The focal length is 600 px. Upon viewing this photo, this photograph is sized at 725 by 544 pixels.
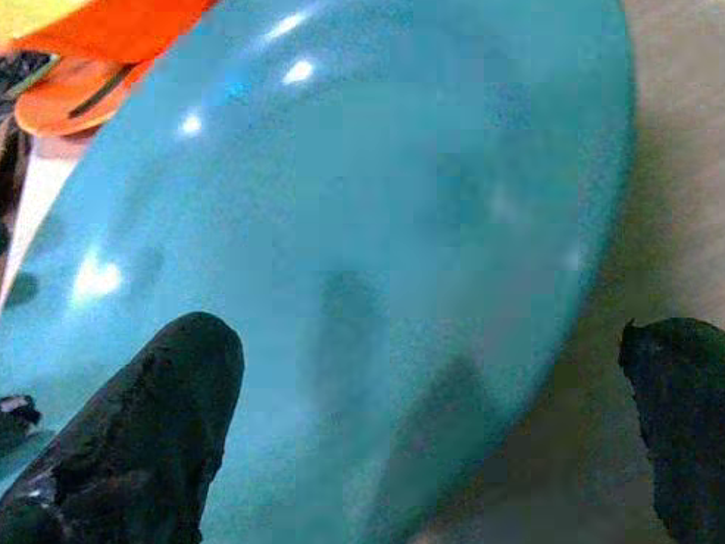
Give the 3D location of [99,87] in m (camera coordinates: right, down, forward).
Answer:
(-0.162, -0.113, 0.377)

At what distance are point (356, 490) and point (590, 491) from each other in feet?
0.143

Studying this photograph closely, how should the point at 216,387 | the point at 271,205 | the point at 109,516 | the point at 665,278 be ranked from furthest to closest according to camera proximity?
the point at 271,205 → the point at 665,278 → the point at 216,387 → the point at 109,516

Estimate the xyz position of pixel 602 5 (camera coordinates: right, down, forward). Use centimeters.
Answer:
(4.9, -5.4, 11.9)

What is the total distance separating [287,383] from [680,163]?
4.26 inches

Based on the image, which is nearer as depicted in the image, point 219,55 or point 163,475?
point 163,475

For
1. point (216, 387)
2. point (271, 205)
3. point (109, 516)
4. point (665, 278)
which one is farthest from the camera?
point (271, 205)

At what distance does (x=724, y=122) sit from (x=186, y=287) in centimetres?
15.9

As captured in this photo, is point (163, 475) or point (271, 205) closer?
point (163, 475)

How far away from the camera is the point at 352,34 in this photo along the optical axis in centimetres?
20.2

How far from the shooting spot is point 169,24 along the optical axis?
0.335 metres

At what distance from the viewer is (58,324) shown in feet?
0.707

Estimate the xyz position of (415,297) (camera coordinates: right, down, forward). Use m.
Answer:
(0.013, 0.006, 0.143)

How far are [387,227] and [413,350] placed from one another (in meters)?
0.041

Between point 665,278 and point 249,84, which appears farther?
point 249,84

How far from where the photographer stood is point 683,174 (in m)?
0.134

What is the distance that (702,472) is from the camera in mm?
76

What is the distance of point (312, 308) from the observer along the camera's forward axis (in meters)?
0.161

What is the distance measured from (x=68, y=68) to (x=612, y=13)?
1.269ft

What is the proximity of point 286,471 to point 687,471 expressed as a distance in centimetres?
8.4

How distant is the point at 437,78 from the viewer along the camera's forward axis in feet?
0.562

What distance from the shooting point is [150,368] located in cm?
7.8

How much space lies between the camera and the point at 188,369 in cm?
8.5
